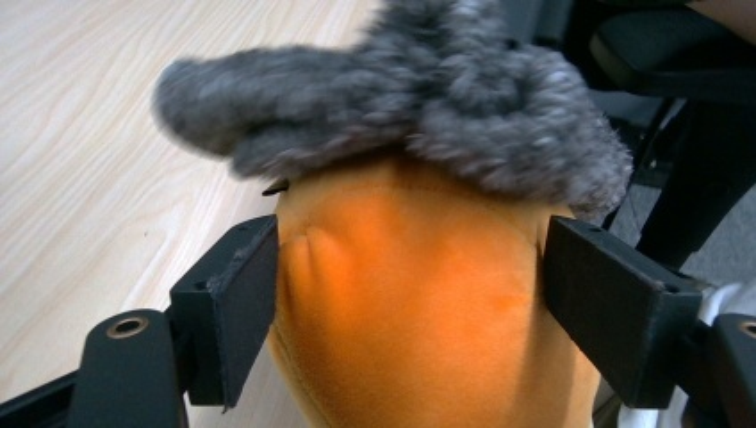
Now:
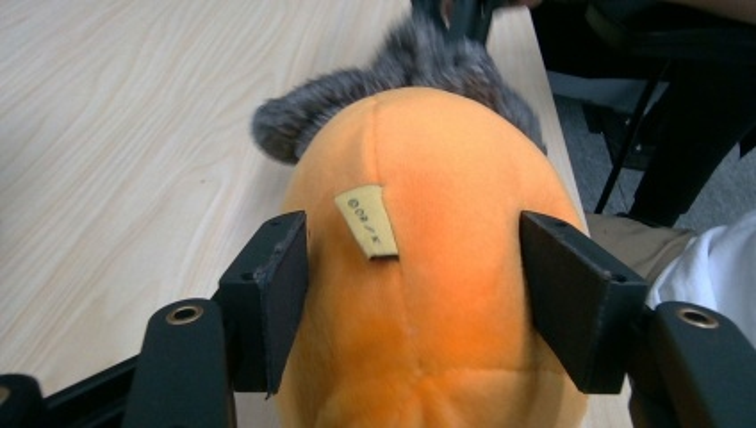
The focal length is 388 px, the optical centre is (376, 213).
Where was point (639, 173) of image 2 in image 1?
[654, 191]
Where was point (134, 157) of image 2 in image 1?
[77, 202]
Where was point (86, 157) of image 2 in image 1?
[24, 200]
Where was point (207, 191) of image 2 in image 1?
[149, 246]
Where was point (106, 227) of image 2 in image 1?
[29, 287]
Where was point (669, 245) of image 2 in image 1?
hidden
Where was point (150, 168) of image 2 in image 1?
[92, 215]
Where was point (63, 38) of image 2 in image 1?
[26, 58]
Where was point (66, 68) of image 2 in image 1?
[23, 93]
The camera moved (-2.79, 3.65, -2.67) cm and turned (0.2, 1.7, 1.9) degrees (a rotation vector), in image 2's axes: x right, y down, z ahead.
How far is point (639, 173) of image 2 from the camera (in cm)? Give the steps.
Match in image 1: (654, 191)
Lens distortion: small
Corrected for the turn = (654, 191) rotated by (-0.2, -1.7, -1.9) degrees = (636, 184)
Shift in y = 184 - 173 = 11 px
Pixels from centre = 184 - 213 = -29 px
Depth = (focal length * move down - pixels from centre * move ahead) / shift = (388 * 3.65 - (-29) * (-2.67)) / 11 = (1416.2 - 77.43) / 11 = 1338.77 / 11 = 121.7 cm
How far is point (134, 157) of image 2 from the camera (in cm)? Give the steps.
Match in image 1: (77, 202)
Lens distortion: small
Corrected for the turn = (77, 202) rotated by (-0.2, -1.7, -1.9) degrees = (58, 213)
Shift in x = 58 - 134 = -76 px
Pixels from centre = 58 - 376 = -318 px
Depth = (focal length * move right - pixels from centre * move ahead) / shift = (388 * (-2.79) - (-318) * (-2.67)) / (-76) = (-1082.52 - 849.06) / (-76) = -1931.58 / (-76) = 25.4 cm
